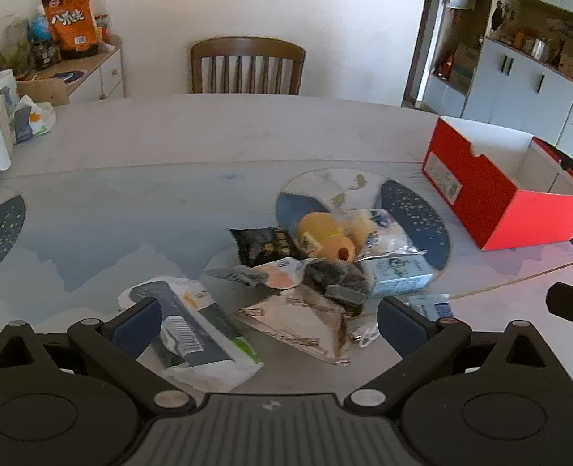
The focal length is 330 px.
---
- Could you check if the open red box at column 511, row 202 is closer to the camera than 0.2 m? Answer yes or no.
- no
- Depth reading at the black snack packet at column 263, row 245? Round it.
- 0.34 m
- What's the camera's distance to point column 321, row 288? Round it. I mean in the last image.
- 0.29 m
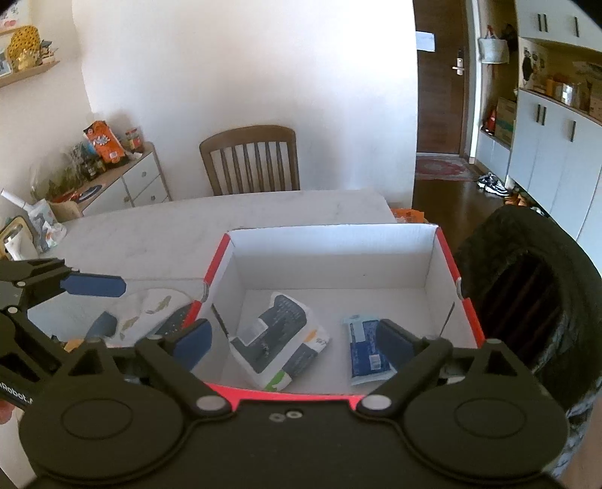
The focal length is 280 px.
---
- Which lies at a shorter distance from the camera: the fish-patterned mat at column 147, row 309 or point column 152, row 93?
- the fish-patterned mat at column 147, row 309
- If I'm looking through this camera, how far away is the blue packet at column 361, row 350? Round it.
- 0.31 m
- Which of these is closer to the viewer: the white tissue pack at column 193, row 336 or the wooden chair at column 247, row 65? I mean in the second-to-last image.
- the white tissue pack
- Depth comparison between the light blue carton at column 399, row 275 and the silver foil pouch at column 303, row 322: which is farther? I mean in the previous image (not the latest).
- the light blue carton
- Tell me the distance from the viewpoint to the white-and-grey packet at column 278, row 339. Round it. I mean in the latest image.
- 0.30 m
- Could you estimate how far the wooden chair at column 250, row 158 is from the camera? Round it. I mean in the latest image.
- 1.26 m
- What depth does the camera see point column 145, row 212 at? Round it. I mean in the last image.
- 0.70 m
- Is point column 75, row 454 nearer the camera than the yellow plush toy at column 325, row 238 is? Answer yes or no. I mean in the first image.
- yes
